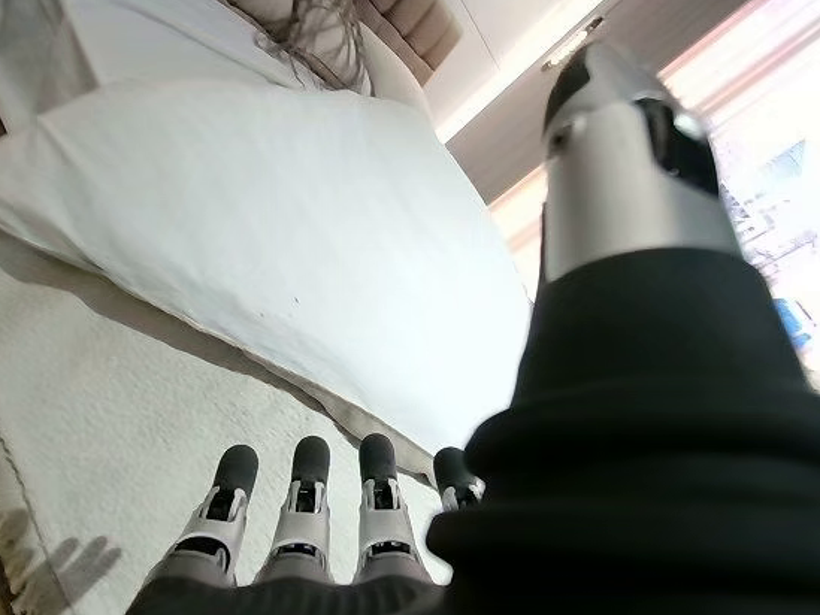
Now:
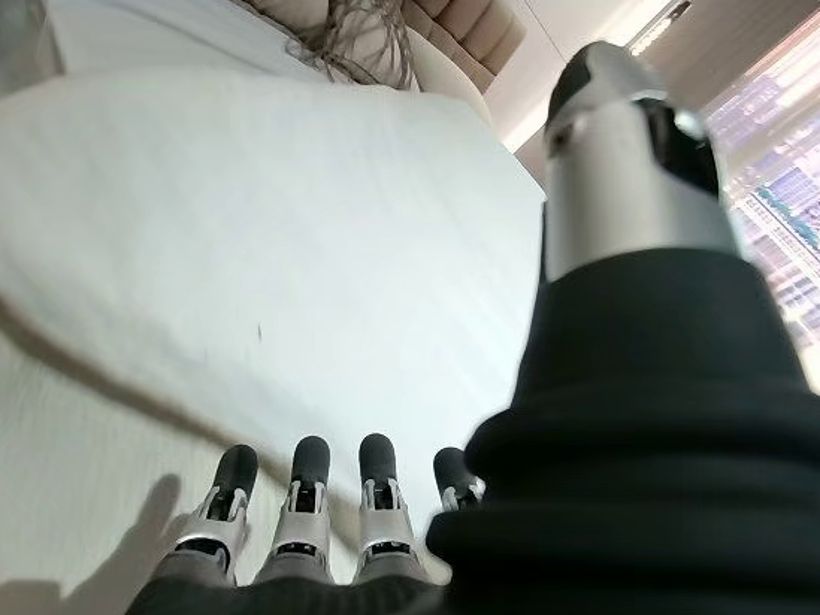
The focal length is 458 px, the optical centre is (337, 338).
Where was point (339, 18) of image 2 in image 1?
[302, 14]
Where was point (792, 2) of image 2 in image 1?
[687, 23]
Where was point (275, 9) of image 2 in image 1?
[245, 2]
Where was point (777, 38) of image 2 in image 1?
[672, 55]
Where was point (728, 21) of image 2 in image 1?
[633, 37]
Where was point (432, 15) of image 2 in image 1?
[381, 11]
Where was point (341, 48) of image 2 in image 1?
[303, 42]
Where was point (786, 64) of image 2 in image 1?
[678, 80]
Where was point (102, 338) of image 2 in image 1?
[185, 301]
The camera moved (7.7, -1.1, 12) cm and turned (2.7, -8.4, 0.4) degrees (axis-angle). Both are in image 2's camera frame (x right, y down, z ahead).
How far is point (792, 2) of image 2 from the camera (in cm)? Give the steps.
Match in image 1: (687, 23)
Lens distortion: small
Without the rotation = (687, 23) rotated by (-2.7, 8.4, -0.4) degrees = (790, 11)
Parallax in y = 11 − 2 = 9 px, too small to triangulate
Depth by eye ≈ 199.7 cm
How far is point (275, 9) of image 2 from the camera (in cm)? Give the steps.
Match in image 1: (245, 2)
Lens distortion: small
Without the rotation = (245, 2) rotated by (-2.7, 8.4, -0.4) degrees = (313, 40)
Parallax in x = 313 − 275 = 38 px
Pixels from centre = 313 − 337 = -24 px
Depth = (focal length × move right − pixels from centre × move ahead) / parallax = (458 × 7.7 − (-24) × 12) / 38 = (3526.6 − (-288)) / 38 = 3814.6 / 38 = 100.4 cm
